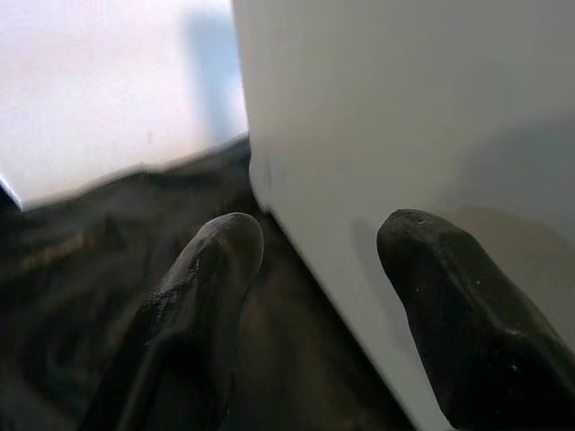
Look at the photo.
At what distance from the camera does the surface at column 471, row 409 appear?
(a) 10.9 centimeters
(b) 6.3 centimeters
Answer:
(b)
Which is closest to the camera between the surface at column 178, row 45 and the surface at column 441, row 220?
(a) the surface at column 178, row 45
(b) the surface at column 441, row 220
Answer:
(b)
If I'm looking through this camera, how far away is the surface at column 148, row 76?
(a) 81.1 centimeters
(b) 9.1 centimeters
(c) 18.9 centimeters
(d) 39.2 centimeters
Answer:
(d)
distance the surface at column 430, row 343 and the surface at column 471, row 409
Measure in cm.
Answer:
1.3 centimeters
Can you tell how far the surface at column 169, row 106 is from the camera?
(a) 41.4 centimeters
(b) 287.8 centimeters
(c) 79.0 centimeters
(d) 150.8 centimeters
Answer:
(a)
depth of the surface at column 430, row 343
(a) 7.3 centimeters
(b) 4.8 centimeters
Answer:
(a)
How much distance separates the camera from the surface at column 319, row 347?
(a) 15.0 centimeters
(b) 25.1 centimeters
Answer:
(b)
